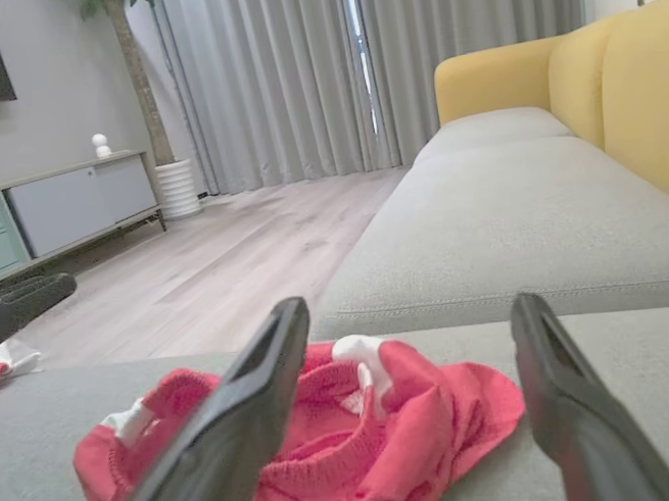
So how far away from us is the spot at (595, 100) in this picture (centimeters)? 146 cm
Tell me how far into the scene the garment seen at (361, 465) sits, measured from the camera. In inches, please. 9 in
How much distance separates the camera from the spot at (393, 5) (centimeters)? 344 cm
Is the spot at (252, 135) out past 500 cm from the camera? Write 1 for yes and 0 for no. 0
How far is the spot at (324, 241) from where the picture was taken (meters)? 2.25 m
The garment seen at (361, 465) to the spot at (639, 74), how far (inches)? 45 in
